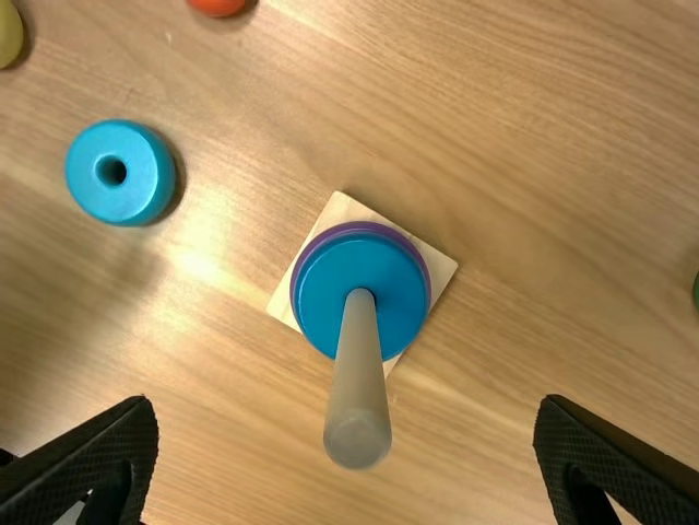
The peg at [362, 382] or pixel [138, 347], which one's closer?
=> The peg at [362, 382]
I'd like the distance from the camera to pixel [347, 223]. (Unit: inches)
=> Approx. 9.0 in
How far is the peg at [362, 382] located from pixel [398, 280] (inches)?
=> Approx. 4.3 in
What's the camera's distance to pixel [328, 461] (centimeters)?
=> Approx. 28.3 cm
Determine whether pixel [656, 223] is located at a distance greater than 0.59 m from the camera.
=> No
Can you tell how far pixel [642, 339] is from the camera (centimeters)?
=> Approx. 26.7 cm
